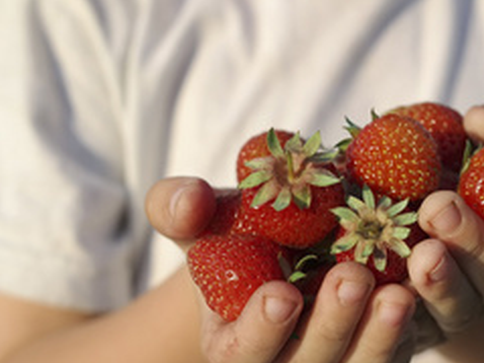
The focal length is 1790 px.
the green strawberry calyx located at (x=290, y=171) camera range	25 inches
